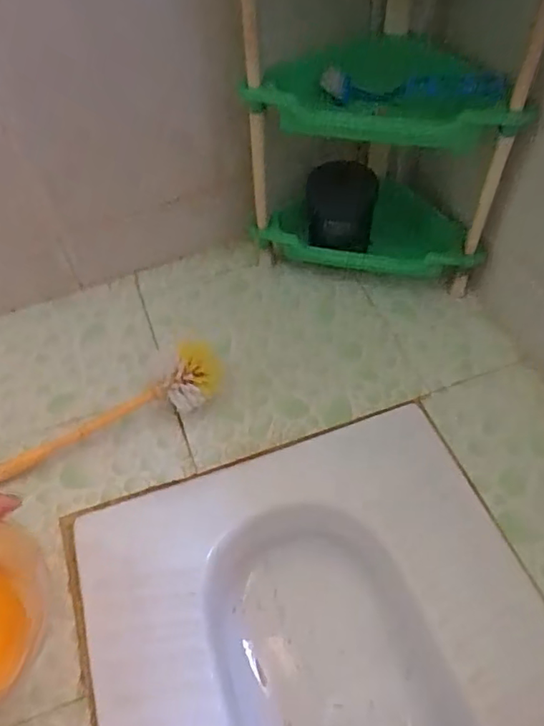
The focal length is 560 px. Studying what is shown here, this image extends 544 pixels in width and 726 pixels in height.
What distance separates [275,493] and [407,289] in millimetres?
388

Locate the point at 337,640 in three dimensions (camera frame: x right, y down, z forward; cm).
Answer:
(7.4, 31.3, 63.7)

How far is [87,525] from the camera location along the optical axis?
0.61m

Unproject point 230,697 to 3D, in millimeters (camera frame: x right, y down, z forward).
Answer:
(-38, 306, 517)

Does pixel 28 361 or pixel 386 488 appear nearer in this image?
pixel 386 488

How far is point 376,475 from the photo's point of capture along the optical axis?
64.9 centimetres

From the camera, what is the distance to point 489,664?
524mm

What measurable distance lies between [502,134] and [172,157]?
1.385 ft

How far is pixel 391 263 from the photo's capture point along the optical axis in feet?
2.63

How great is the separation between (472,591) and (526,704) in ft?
0.34

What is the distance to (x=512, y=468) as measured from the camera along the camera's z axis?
0.65 metres

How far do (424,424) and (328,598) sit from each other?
23.1 cm

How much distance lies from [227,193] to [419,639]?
0.64m

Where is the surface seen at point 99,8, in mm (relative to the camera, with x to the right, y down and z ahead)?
(-166, -343, 546)

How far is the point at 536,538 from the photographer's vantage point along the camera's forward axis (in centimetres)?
59.1

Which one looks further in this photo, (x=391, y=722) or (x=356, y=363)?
(x=356, y=363)

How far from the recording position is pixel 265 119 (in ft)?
2.32

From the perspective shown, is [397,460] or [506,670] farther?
[397,460]

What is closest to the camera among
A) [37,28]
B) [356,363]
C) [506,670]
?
[506,670]

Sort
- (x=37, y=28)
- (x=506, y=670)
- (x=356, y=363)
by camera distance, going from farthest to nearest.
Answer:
(x=356, y=363) → (x=37, y=28) → (x=506, y=670)

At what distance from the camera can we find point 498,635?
1.767ft

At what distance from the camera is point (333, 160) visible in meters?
0.78

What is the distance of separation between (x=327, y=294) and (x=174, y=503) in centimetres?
37.5
